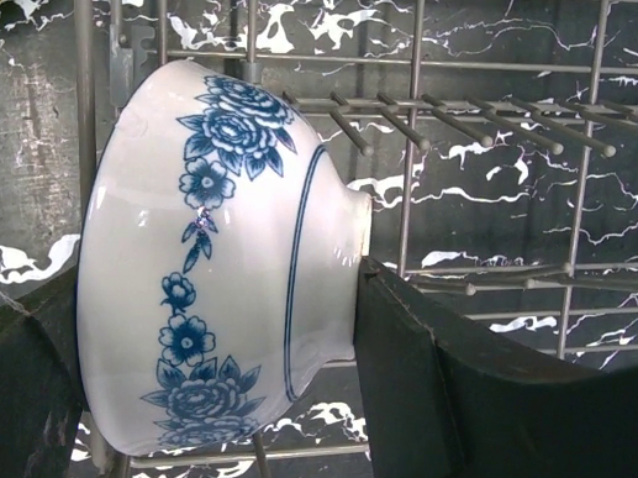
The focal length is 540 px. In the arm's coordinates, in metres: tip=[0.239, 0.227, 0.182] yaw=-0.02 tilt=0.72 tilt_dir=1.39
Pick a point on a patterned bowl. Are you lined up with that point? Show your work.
Patterned bowl: at (225, 237)
Going straight down, the gripper lands at: (229, 266)
Error right in the image ≈ -0.004 m
Error up in the image ≈ 0.015 m
Image right, in the arm's axes = (cos(yaw), sin(yaw)) = (cos(-0.02), sin(-0.02)) = (1.000, -0.020)
Image up, in the arm's axes = (-sin(yaw), cos(yaw)) = (0.020, 1.000)
Move = error right × image right + error up × image up = -0.004 × (1.000, -0.020) + 0.015 × (0.020, 1.000) = (-0.004, 0.015) m
Goal = tip + move = (0.239, 0.227) + (-0.004, 0.015) = (0.235, 0.242) m
Length of the move = √((-0.004)² + 0.015²) = 0.016 m
Lined up (within 0.02 m)? 0.016 < 0.02, so yes
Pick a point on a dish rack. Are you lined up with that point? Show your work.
Dish rack: at (563, 126)
Going straight down, the gripper lands at: (229, 266)
Error right in the image ≈ 0.231 m
Error up in the image ≈ 0.036 m
Image right, in the arm's axes = (cos(yaw), sin(yaw)) = (cos(-0.02), sin(-0.02)) = (1.000, -0.020)
Image up, in the arm's axes = (-sin(yaw), cos(yaw)) = (0.020, 1.000)
Move = error right × image right + error up × image up = 0.231 × (1.000, -0.020) + 0.036 × (0.020, 1.000) = (0.232, 0.031) m
Goal = tip + move = (0.239, 0.227) + (0.232, 0.031) = (0.471, 0.258) m
Length of the move = √(0.232² + 0.031²) = 0.234 m
Lined up (within 0.02 m)? 0.234 ≥ 0.02, so no
